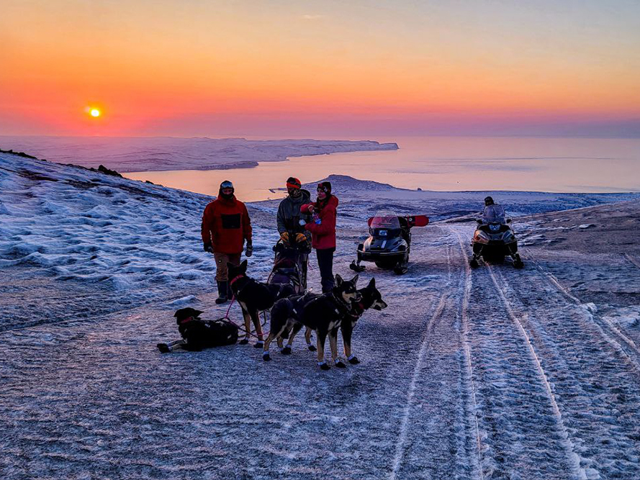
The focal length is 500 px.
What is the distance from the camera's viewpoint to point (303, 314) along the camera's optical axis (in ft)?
19.8

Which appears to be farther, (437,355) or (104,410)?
(437,355)

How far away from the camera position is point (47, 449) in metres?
4.23

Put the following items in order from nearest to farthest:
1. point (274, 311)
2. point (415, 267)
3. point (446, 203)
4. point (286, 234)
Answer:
point (274, 311)
point (286, 234)
point (415, 267)
point (446, 203)

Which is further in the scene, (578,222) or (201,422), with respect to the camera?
(578,222)

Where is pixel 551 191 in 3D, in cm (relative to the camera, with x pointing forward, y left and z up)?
(6377, -2923, 619)

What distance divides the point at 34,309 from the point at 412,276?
27.2ft

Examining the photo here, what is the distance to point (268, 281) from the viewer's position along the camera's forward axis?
7.62m

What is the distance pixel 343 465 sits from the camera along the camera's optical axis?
4.12 metres

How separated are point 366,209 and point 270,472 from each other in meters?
38.0

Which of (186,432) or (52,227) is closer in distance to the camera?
(186,432)

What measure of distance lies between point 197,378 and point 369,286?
2285mm

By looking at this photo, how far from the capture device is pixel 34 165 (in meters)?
27.4

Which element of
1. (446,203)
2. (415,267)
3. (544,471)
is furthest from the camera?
(446,203)

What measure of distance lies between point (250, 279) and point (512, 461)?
3.97 metres

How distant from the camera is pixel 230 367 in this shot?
6.18 metres

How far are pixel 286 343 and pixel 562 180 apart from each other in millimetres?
80422

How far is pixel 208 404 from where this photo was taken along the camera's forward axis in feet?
16.8

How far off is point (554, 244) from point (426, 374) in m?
13.1

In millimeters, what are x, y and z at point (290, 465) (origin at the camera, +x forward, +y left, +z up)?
(4120, 242, -1846)

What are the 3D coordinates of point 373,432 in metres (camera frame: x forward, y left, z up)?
(4.64, -0.49, -1.78)

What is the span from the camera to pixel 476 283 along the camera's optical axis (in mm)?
11510

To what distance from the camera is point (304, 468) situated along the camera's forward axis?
4.08 m
